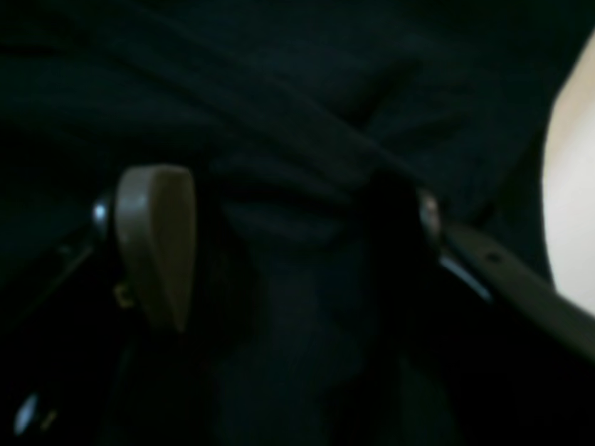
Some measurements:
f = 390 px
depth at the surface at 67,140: 10.9cm.
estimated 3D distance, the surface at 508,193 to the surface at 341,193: 5.1cm.
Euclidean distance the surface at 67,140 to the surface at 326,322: 9.0cm.
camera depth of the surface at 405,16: 12.9cm.
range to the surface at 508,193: 12.0cm.
